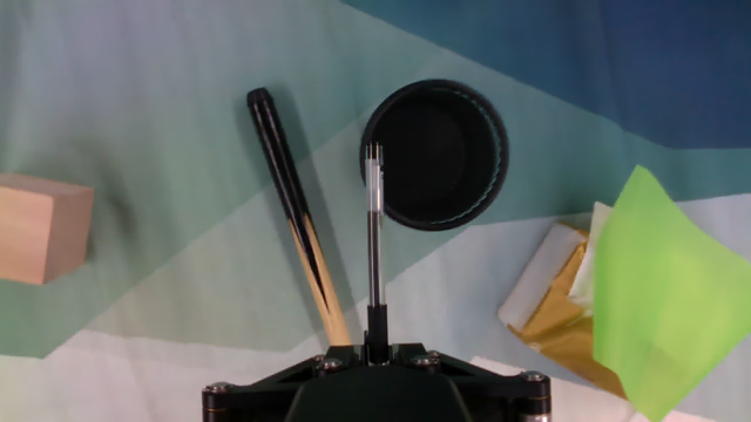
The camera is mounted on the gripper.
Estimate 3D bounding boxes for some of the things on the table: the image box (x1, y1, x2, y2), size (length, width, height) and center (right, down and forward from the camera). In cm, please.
1. black and wooden stick: [248, 88, 351, 346]; [20.3, 1.9, 1.7]; [-5.7, 0.9, 40.4] cm
2. black pen holder cup: [360, 80, 508, 231]; [8.9, 8.2, 9.4]; [3.5, -3.9, 36.5] cm

